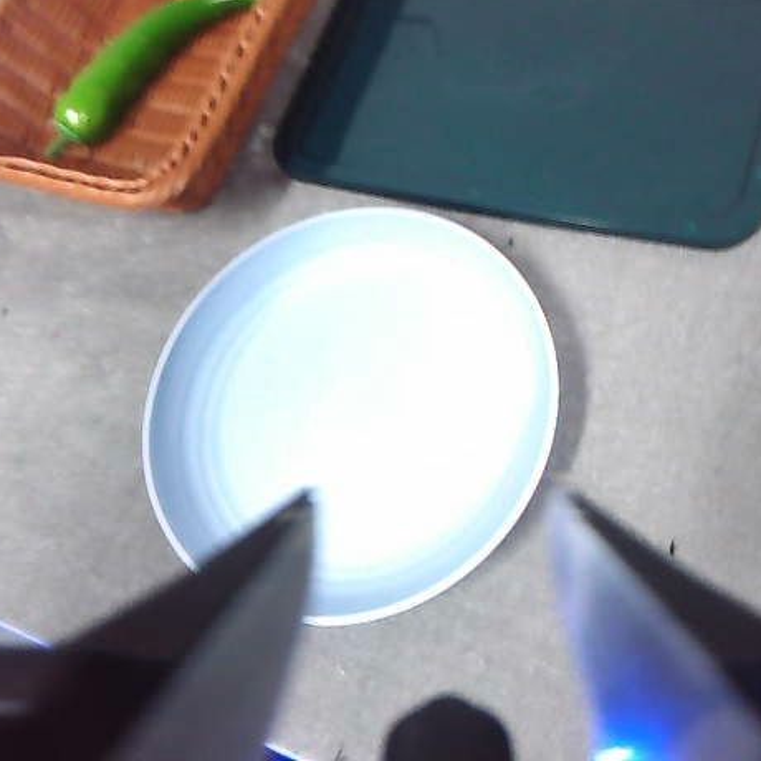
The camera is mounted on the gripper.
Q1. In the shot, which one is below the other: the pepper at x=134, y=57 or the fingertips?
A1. the fingertips

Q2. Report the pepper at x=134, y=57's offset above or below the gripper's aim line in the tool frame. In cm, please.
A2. 8.0 centimeters up

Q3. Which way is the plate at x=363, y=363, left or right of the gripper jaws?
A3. left

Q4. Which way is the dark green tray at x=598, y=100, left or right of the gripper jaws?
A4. right

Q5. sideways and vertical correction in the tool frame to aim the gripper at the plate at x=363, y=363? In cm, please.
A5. 3.7 centimeters left and 6.4 centimeters down

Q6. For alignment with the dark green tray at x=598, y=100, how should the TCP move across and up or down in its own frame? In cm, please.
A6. 8.4 centimeters right and 5.8 centimeters up

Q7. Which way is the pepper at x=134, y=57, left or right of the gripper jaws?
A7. left

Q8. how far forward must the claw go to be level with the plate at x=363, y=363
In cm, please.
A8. approximately 24.5 centimeters

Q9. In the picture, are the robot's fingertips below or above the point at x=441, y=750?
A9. above

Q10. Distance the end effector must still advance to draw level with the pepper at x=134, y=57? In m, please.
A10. approximately 0.383 meters

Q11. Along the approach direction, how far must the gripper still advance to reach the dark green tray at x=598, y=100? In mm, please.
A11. approximately 308 millimeters

